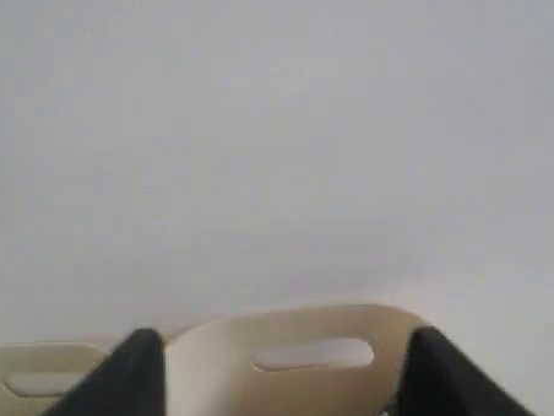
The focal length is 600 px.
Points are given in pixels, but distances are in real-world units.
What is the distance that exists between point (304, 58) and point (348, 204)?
0.270 ft

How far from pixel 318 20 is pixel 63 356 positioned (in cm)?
28.4

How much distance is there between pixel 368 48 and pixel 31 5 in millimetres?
142

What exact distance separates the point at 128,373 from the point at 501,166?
9.18 inches

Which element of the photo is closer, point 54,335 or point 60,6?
point 60,6

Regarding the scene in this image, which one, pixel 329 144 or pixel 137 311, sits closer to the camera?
pixel 329 144

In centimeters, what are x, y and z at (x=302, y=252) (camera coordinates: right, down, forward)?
(1.4, 2.4, 33.2)

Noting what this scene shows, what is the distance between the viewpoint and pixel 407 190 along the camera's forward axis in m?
0.298

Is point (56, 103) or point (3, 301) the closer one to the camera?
point (56, 103)

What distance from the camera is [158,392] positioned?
110mm

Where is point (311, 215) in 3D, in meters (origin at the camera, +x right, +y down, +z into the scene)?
(0.018, 0.004, 0.315)

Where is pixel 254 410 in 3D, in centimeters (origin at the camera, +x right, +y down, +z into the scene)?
(-1.5, 13.5, 40.4)

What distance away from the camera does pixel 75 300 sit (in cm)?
37.8

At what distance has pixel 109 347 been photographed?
1.272 ft

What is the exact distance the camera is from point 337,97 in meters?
0.270

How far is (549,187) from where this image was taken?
288 millimetres

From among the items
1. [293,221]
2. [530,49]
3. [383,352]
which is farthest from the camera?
[383,352]

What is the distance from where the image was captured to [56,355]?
406 mm

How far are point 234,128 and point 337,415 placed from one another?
215 mm

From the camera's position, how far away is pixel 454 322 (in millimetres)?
355

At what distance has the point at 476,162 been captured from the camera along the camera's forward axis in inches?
11.18

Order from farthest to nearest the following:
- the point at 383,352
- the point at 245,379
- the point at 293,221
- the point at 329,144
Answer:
1. the point at 245,379
2. the point at 383,352
3. the point at 293,221
4. the point at 329,144

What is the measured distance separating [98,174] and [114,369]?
0.755ft
